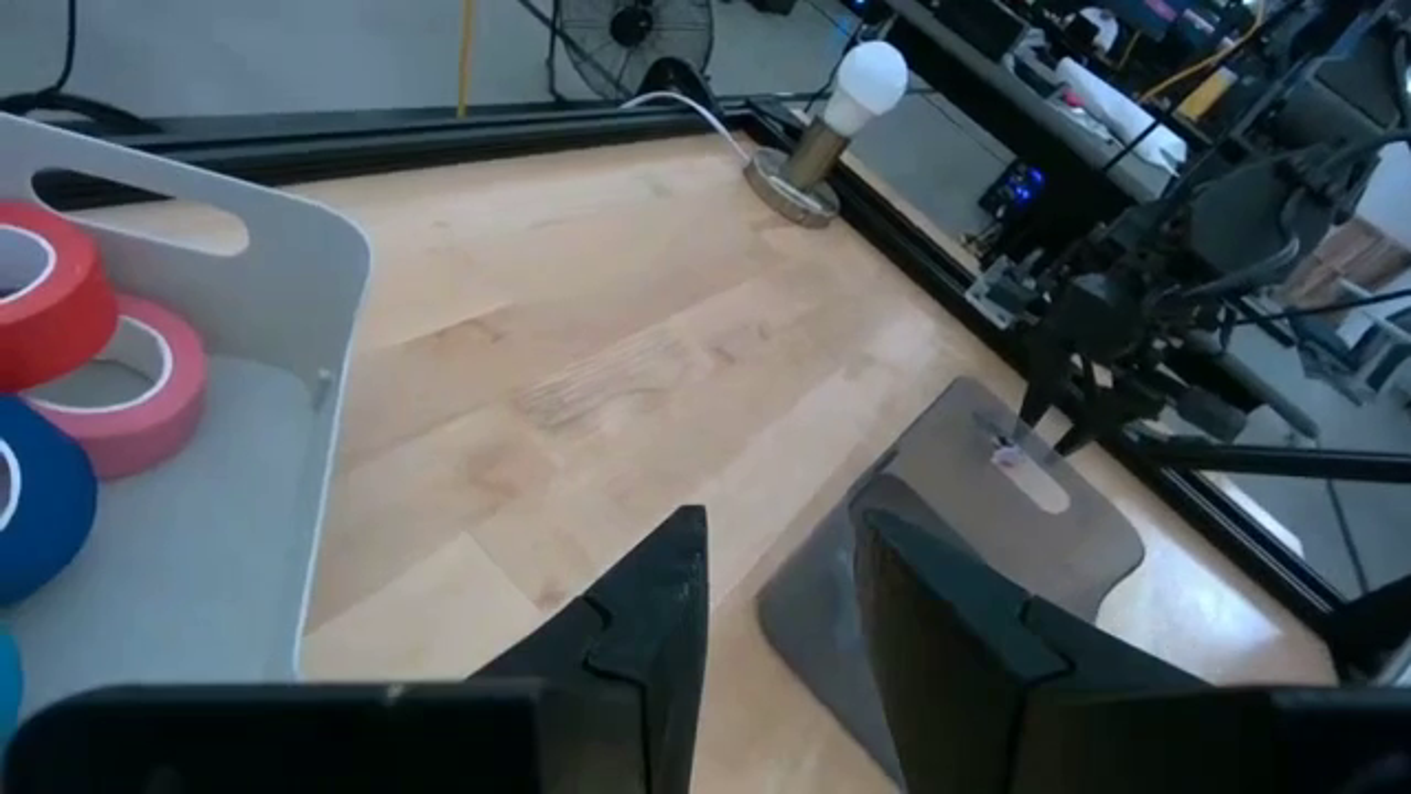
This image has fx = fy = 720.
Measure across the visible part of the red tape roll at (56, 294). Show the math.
Real span ≈ 5.1 cm
Edges: (58, 217), (58, 376)
Span in the image = 376 - 217 = 159 px
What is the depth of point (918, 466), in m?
0.429
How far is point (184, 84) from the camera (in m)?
1.613
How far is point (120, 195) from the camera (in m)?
0.300
